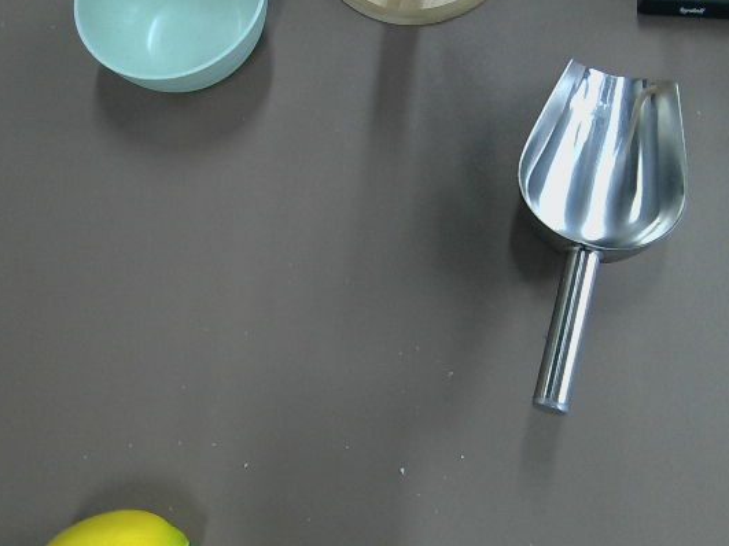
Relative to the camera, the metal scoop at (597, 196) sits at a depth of 394 mm.
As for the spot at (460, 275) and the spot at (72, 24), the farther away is the spot at (72, 24).
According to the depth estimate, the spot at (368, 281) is 419 mm from the camera.
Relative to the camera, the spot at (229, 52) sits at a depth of 408 mm.
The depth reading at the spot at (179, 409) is 411 mm.
